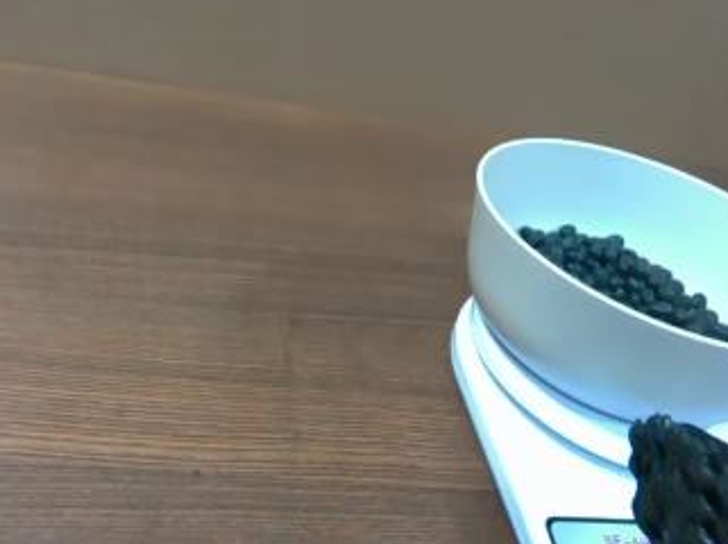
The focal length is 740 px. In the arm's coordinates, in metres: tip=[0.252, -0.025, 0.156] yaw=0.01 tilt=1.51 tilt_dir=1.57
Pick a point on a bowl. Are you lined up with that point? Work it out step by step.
Bowl: at (661, 284)
Going straight down, the gripper lands: below the picture
Error right in the picture ≈ 0.206 m
Error up in the picture ≈ 0.237 m
Picture right, in the arm's axes = (cos(yaw), sin(yaw)) = (cos(0.01), sin(0.01)) = (1.000, 0.010)
Picture up, in the arm's axes = (-sin(yaw), cos(yaw)) = (-0.010, 1.000)
Move = error right · picture right + error up · picture up = 0.206 · (1.000, 0.010) + 0.237 · (-0.010, 1.000) = (0.204, 0.239) m
Goal = tip + move = (0.252, -0.025) + (0.204, 0.239) = (0.456, 0.214) m
Distance to move = √(0.204² + 0.239²) = 0.314 m
Lined up (within 0.02 m)? 0.314 ≥ 0.02, so no
